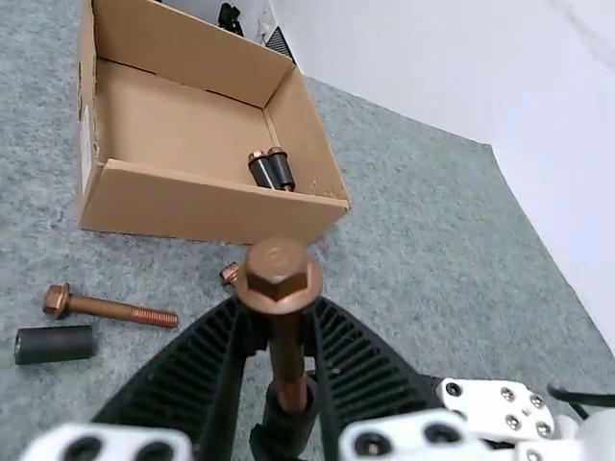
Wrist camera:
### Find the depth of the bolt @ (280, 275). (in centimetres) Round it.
About 11 centimetres.

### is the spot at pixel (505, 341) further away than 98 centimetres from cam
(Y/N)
N.

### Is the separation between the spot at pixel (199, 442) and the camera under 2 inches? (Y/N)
N.

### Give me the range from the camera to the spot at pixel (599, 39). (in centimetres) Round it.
About 59 centimetres.

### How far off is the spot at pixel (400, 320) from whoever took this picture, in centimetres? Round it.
About 39 centimetres.

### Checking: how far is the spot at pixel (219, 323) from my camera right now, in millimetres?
About 109 millimetres.

